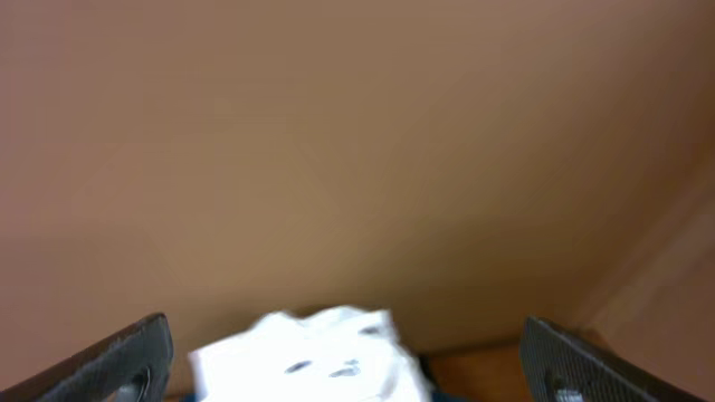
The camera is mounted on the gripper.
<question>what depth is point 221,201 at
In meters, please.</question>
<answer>0.219 m</answer>
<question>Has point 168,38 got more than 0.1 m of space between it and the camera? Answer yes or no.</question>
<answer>yes</answer>
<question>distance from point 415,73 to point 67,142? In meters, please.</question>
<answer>0.178 m</answer>
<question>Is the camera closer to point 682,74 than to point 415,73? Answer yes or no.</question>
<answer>no</answer>
